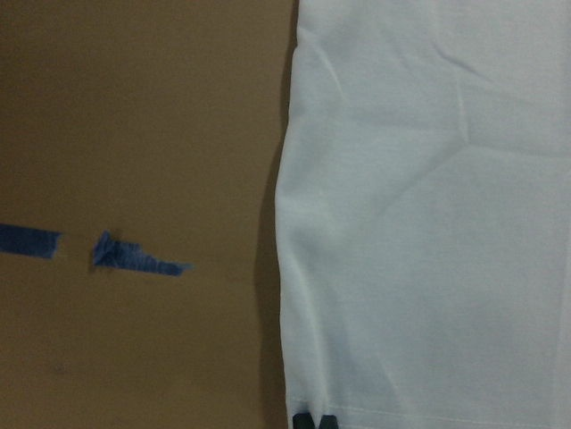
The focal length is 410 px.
At what distance from the camera does the shirt at (428, 224) appear? Tell me briefly.
The shirt at (428, 224) has a depth from the camera of 0.182 meters.

At what distance from the camera does the surface at (277, 309) appear? Tell me briefly.
The surface at (277, 309) has a depth from the camera of 0.167 meters.

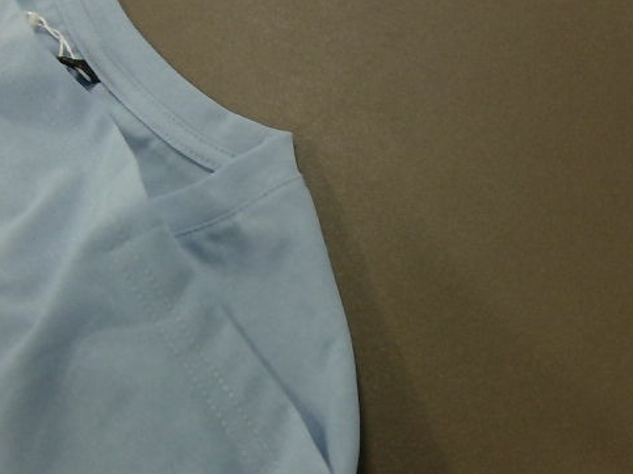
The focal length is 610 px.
At what distance from the camera does the surface at (314, 164) appear? Tell me briefly.
The surface at (314, 164) has a depth from the camera of 0.214 meters.

At what distance from the camera does the surface at (26, 12) appear? Tell me briefly.
The surface at (26, 12) has a depth from the camera of 0.262 meters.

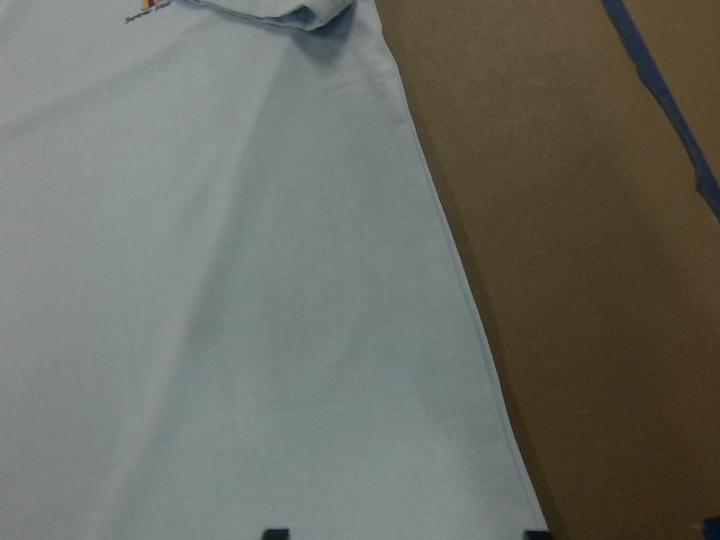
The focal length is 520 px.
At what distance from the camera does the shirt at (224, 315) appear? Tell me briefly.
The shirt at (224, 315) has a depth from the camera of 0.298 meters.

At what distance from the camera does the surface at (282, 491) appear? Tell me briefly.
The surface at (282, 491) has a depth from the camera of 0.261 meters.

